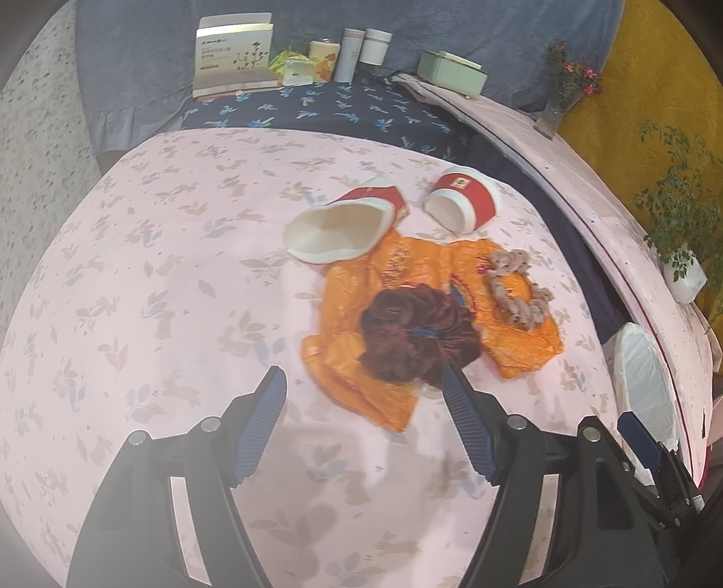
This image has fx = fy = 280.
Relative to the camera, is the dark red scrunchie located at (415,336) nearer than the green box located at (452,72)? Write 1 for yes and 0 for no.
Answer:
1
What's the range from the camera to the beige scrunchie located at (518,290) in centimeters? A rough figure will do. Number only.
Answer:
22
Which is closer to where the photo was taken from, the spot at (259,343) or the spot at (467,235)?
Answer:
spot at (259,343)
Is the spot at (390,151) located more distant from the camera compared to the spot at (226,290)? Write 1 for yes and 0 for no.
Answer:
1
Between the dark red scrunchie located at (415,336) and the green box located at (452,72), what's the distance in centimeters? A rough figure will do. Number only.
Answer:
84
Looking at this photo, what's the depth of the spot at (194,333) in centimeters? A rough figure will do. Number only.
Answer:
16
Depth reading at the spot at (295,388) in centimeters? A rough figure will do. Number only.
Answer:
16
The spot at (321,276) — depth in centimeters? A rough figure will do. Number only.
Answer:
21
